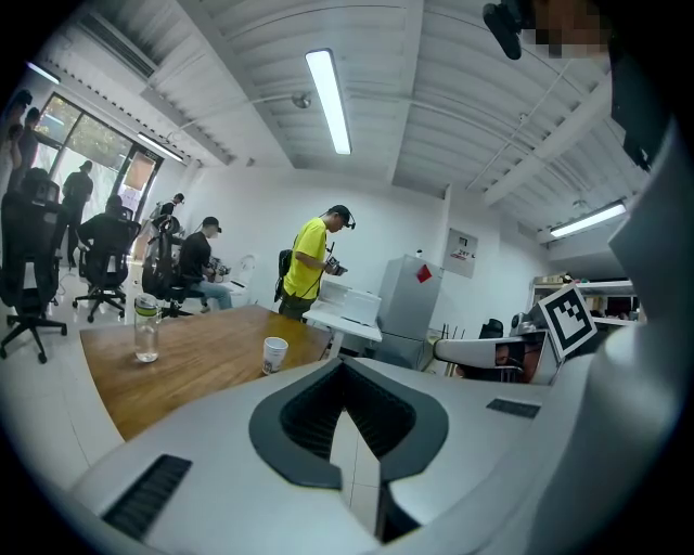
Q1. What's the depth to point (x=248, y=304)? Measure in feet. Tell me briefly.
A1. About 8.3 ft.

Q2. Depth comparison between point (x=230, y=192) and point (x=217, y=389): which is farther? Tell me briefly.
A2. Point (x=230, y=192) is the farther one.

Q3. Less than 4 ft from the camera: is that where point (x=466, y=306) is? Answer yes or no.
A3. no

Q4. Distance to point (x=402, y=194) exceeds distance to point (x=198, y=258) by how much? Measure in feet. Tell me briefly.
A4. That's about 3.3 ft.

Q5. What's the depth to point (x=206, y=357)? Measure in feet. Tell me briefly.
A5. 1.3 ft or so.

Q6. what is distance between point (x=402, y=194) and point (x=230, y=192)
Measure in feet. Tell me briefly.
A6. Best guess: 11.0 ft.

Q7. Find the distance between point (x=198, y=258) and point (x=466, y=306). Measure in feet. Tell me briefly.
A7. I get 11.1 ft.

